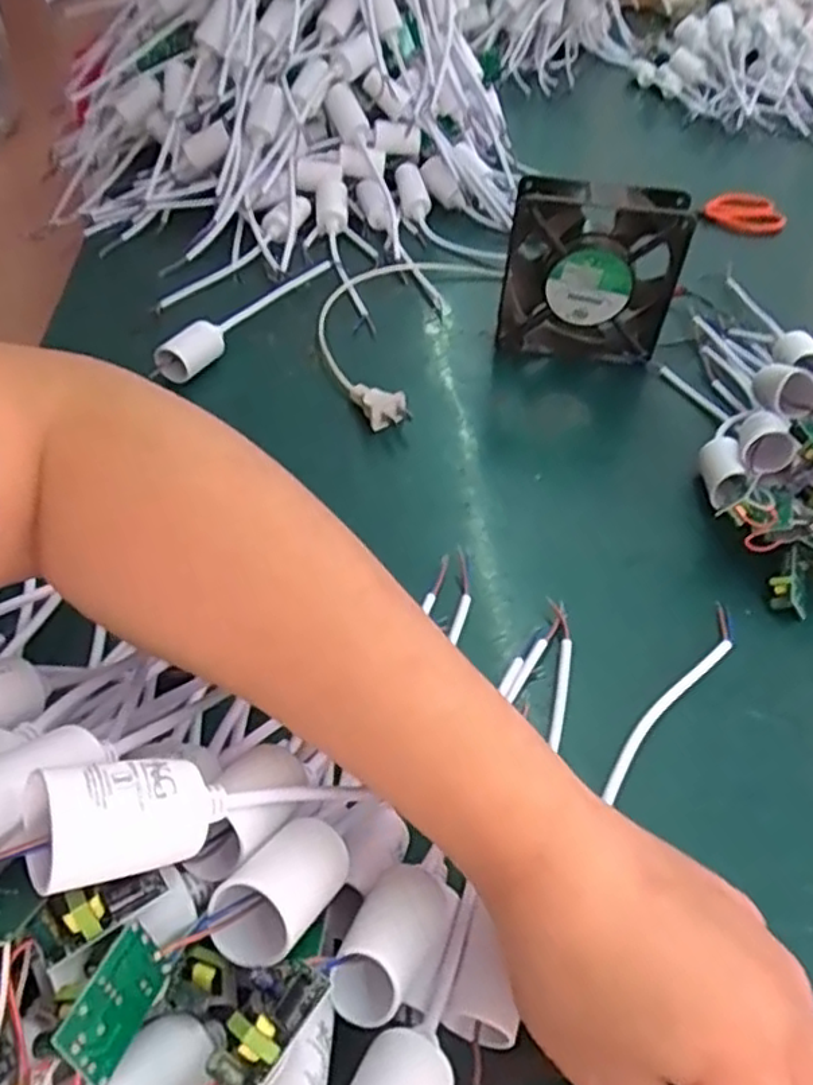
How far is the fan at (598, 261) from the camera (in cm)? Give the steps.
Edge pixels: (506, 261), (680, 278)
Physical size ≈ 12.6 cm
Size in pixels = √((680 - 506)² + (278 - 261)²) = 175 px
Focal length ≈ 780 px
Depth = focal length · physical size / size in pixels = 780 · 12.6 / 175 = 56.2 cm
